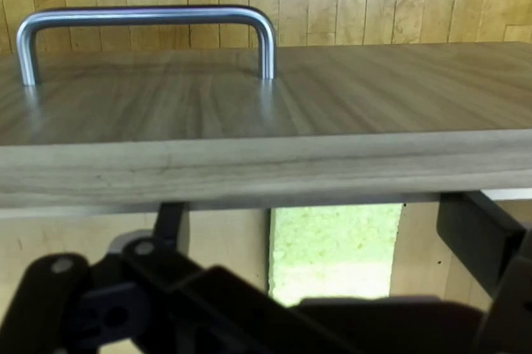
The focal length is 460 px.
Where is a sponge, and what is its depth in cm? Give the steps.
Position in the image: (335, 253)
Edges: (268, 257), (394, 252)
Apparent size = sqrt((394 - 268)^2 + (257 - 252)^2) = 126 px
True size: about 6.8 cm
Distance from the camera = focal length * true size / apparent size = 460 * 6.8 / 126 = 24.8 cm
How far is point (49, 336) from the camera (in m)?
0.084
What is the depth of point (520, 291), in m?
0.087
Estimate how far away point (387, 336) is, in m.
0.085
